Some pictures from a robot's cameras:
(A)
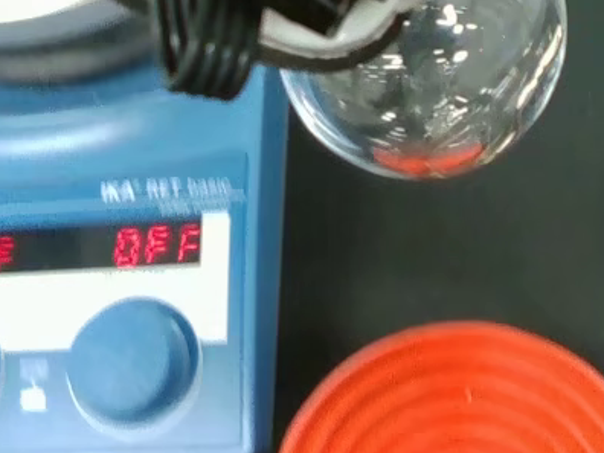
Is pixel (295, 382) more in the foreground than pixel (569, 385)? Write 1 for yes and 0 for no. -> 0
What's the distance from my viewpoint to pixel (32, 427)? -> 0.269 meters
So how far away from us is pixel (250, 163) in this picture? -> 0.297 meters
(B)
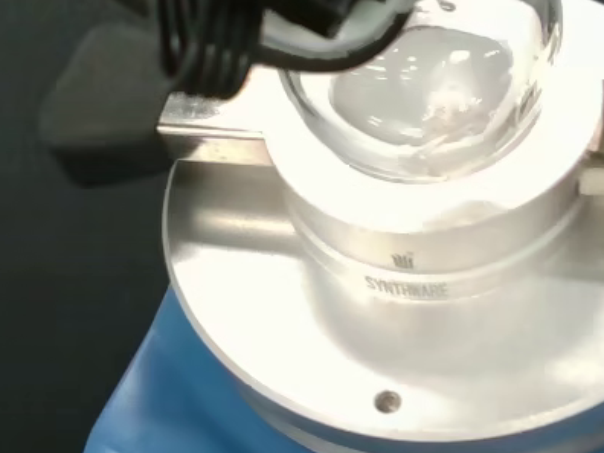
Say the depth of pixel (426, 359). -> 0.205 meters
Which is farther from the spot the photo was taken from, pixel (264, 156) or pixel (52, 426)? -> pixel (52, 426)
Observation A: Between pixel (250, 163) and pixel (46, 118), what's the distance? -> 0.077 meters
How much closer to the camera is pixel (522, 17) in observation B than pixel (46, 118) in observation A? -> 0.137 meters
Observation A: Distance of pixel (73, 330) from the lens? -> 0.280 meters
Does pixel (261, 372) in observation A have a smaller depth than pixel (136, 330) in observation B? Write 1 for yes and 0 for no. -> 1
